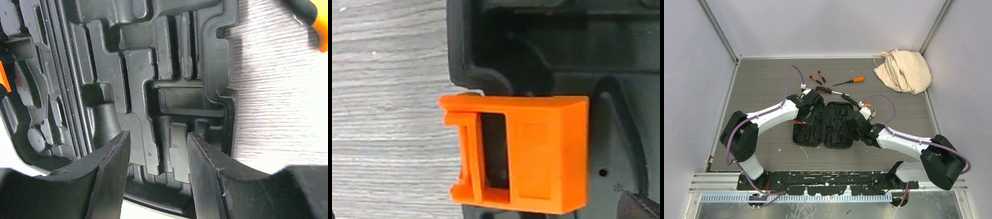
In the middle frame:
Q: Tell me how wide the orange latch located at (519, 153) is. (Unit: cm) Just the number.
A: 4.1
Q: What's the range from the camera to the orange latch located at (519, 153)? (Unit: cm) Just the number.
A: 15.4
